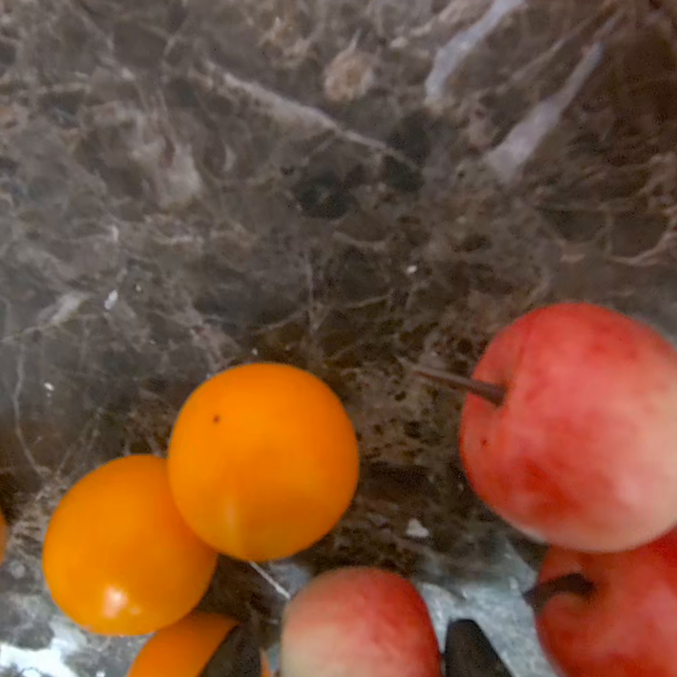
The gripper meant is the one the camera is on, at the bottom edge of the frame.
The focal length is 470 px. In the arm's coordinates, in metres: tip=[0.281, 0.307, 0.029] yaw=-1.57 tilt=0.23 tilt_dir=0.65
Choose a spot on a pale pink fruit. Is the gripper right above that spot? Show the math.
Pale pink fruit: pixel (360, 671)
Where the gripper would land: (355, 649)
Gap right in the image ~ 0.003 m
Gap up in the image ~ 0.008 m (measured in the arm's xy plane; from this camera angle, the point appears below the landing spot)
Image right, in the arm's axes = (cos(yaw), sin(yaw)) = (cos(-1.57), sin(-1.57)) = (0.001, -1.000)
Image up, in the arm's axes = (-sin(yaw), cos(yaw)) = (1.000, 0.001)
Move = gap right * image right + gap up * image up = 0.003 * (0.001, -1.000) + 0.008 * (1.000, 0.001) = (0.008, -0.003) m
New position = tip + move = (0.281, 0.307) + (0.008, -0.003) = (0.289, 0.304) m
Distance to move = sqrt(0.008**2 + (-0.003)**2) = 0.009 m
Lined up (within 0.02 m)? 0.009 < 0.02, so yes
